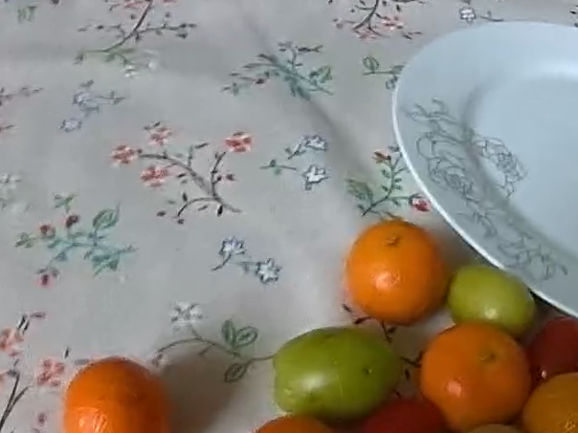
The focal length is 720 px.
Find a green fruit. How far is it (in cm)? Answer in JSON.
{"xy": [328, 374], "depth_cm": 19.5}
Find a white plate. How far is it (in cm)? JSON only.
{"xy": [546, 140], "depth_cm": 29.3}
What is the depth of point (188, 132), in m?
0.28
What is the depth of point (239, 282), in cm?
23.8
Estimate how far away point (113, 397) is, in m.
0.18
